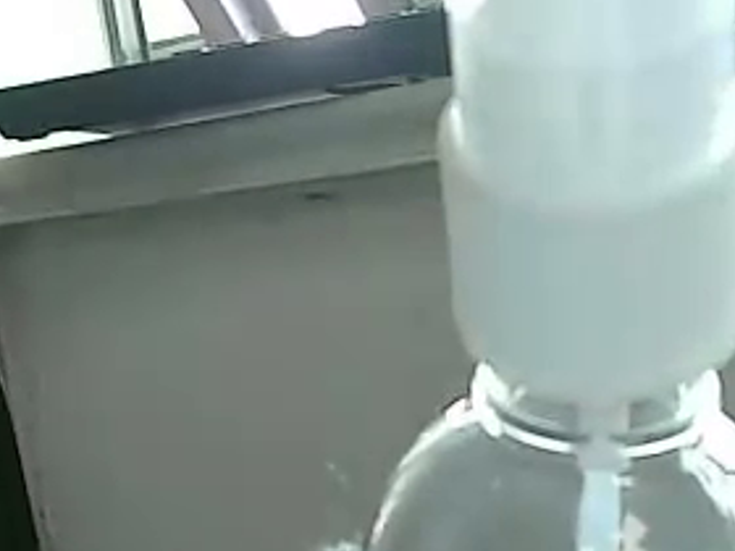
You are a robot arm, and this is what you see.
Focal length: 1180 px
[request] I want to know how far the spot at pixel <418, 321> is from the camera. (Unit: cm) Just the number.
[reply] 51.5
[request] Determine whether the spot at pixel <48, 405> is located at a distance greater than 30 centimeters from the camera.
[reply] Yes
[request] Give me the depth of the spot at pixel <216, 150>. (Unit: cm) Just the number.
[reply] 51.9
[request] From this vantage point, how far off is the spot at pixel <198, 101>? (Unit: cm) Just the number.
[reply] 50.7
